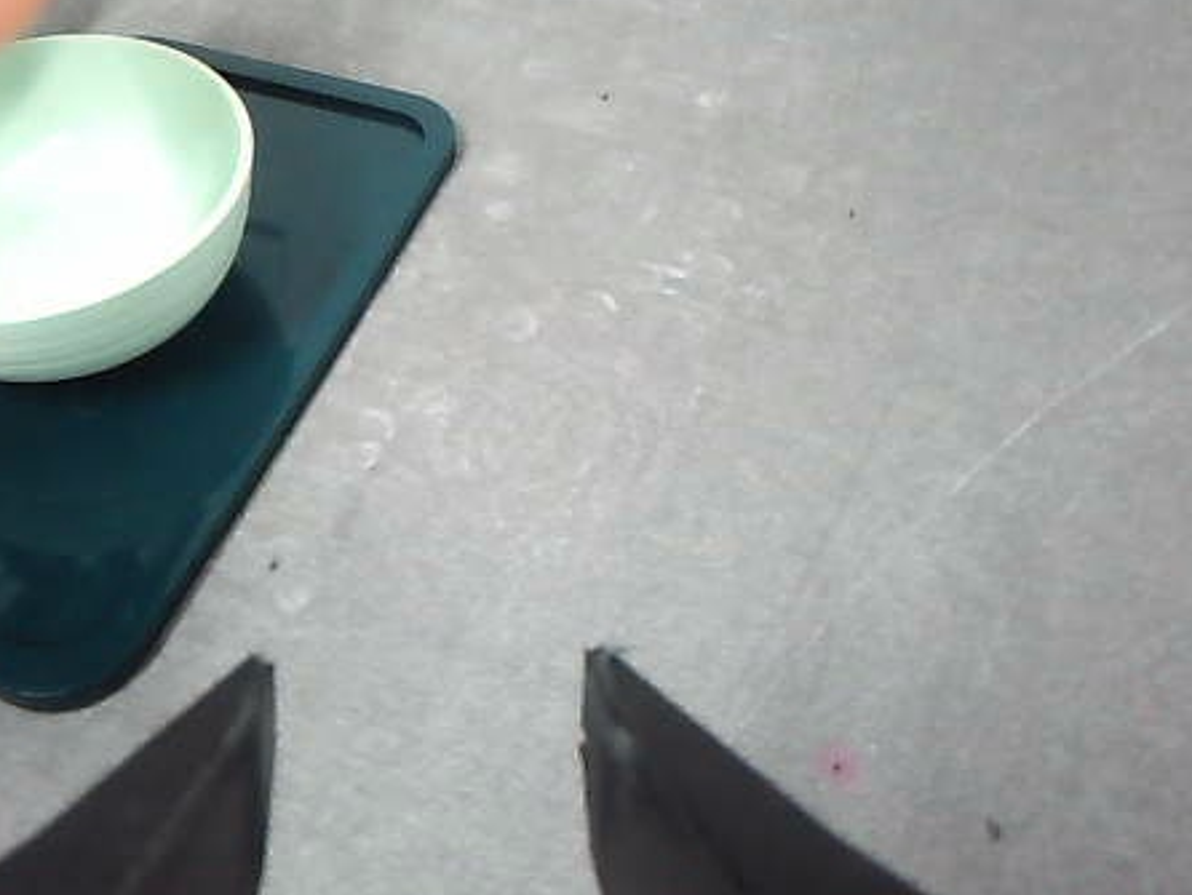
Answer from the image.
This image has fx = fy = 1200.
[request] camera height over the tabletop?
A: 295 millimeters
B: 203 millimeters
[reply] A
